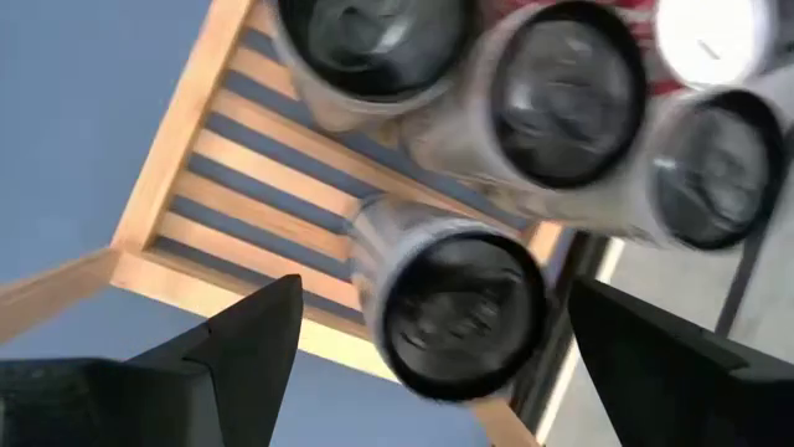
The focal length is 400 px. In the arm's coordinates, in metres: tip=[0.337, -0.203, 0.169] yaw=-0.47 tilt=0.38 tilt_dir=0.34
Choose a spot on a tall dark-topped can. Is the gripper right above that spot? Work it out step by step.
Tall dark-topped can: pixel (458, 312)
Where the gripper would land: (432, 289)
Gap right in the image ~ 0.008 m
Gap up in the image ~ -0.007 m
Image right, in the arm's axes = (cos(yaw), sin(yaw)) = (cos(-0.47), sin(-0.47)) = (0.892, -0.453)
Image up, in the arm's axes = (-sin(yaw), cos(yaw)) = (0.453, 0.892)
Move = gap right * image right + gap up * image up = 0.008 * (0.892, -0.453) + (-0.007) * (0.453, 0.892) = (0.004, -0.010) m
Goal = tip + move = (0.337, -0.203) + (0.004, -0.010) = (0.341, -0.213) m
Length of the move = sqrt(0.004**2 + (-0.010)**2) = 0.011 m
Lined up (within 0.02 m)? 0.011 < 0.02, so yes
